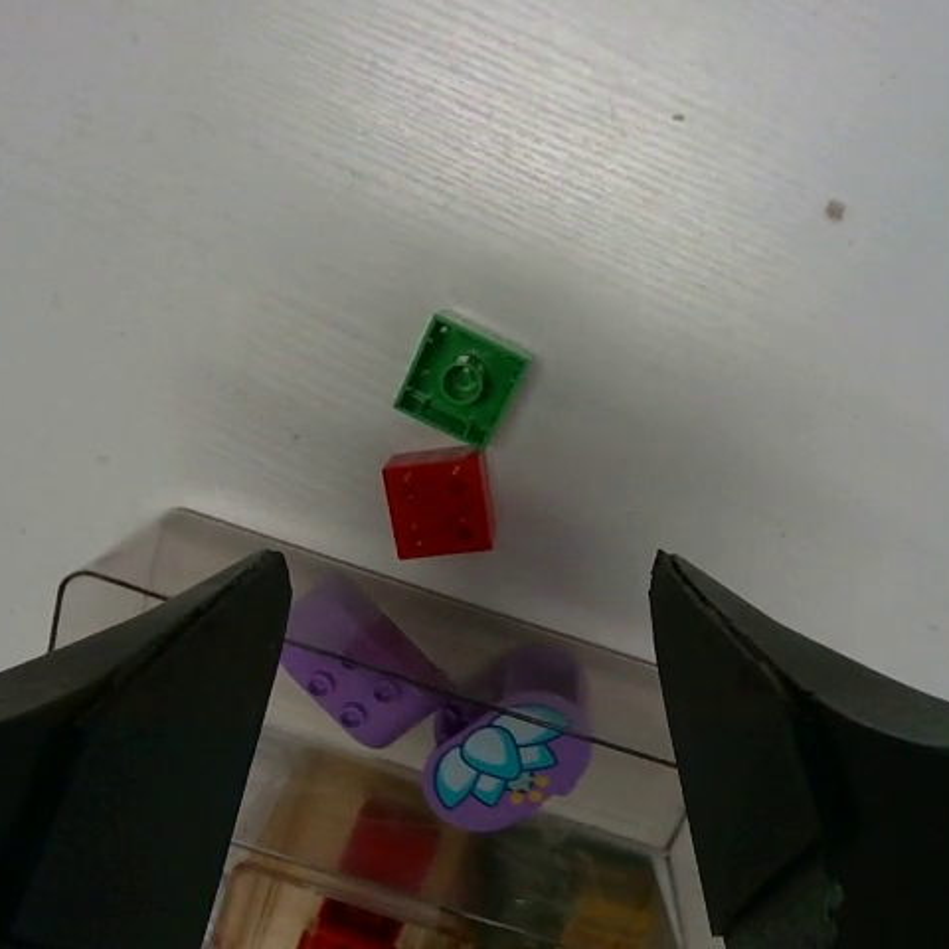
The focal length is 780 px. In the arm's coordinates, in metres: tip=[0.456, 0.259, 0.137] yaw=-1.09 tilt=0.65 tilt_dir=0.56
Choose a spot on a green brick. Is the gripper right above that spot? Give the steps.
Green brick: pixel (467, 374)
Where the gripper would land: (505, 453)
Gap right in the image: about -0.010 m
Gap up in the image: about 0.028 m
Image right, in the arm's axes = (cos(yaw), sin(yaw)) = (cos(-1.09), sin(-1.09)) = (0.462, -0.887)
Image up, in the arm's axes = (-sin(yaw), cos(yaw)) = (0.887, 0.462)
Move = gap right * image right + gap up * image up = -0.010 * (0.462, -0.887) + 0.028 * (0.887, 0.462) = (0.020, 0.022) m
New position = tip + move = (0.456, 0.259) + (0.020, 0.022) = (0.476, 0.281) m
Length of the move = sqrt(0.020^2 + 0.022^2) = 0.030 m
Lined up (within 0.02 m)? 0.030 >= 0.02, so no
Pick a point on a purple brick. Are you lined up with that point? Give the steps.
Purple brick: pixel (366, 673)
Where the gripper would land: (505, 453)
Gap right in the image: about -0.046 m
Gap up in the image: about -0.074 m
Image right, in the arm's axes = (cos(yaw), sin(yaw)) = (cos(-1.09), sin(-1.09)) = (0.462, -0.887)
Image up, in the arm's axes = (-sin(yaw), cos(yaw)) = (0.887, 0.462)
Move = gap right * image right + gap up * image up = -0.046 * (0.462, -0.887) + (-0.074) * (0.887, 0.462) = (-0.087, 0.007) m
New position = tip + move = (0.456, 0.259) + (-0.087, 0.007) = (0.369, 0.266) m
Length of the move = sqrt((-0.087)^2 + 0.007^2) = 0.087 m
Lined up (within 0.02 m)? 0.087 >= 0.02, so no
